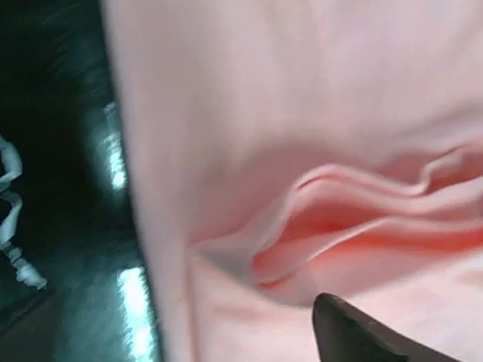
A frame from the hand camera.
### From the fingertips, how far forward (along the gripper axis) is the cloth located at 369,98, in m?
0.074

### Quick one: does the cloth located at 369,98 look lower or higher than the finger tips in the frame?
higher

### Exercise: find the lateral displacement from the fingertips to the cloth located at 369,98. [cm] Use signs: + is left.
-6.4

